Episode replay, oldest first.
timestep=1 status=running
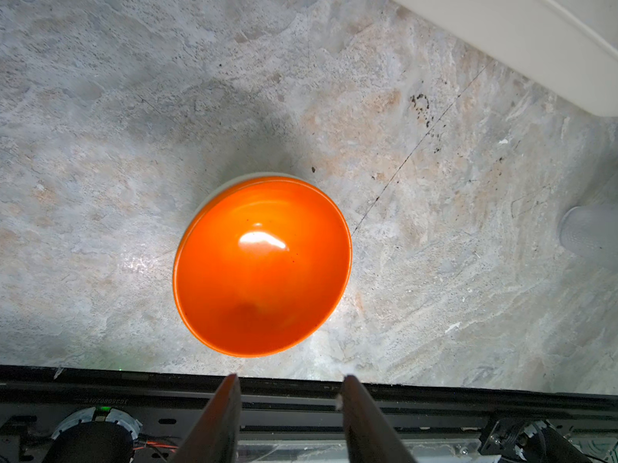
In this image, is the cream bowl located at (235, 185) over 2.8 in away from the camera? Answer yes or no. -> yes
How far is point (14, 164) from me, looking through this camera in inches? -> 6.4
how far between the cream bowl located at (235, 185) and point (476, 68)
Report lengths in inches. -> 9.8
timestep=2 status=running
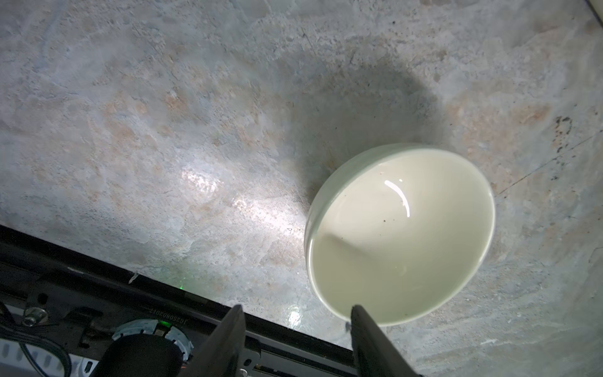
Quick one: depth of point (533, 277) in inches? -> 9.3
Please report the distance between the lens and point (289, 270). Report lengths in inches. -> 7.8
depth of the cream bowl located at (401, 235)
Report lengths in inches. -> 6.9
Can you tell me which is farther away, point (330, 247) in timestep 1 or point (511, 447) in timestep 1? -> point (511, 447) in timestep 1
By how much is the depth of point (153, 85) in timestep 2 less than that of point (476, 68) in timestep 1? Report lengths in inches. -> 4.6
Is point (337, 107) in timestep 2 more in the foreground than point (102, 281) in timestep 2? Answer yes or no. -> yes
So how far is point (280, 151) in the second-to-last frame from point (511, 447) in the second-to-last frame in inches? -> 21.3
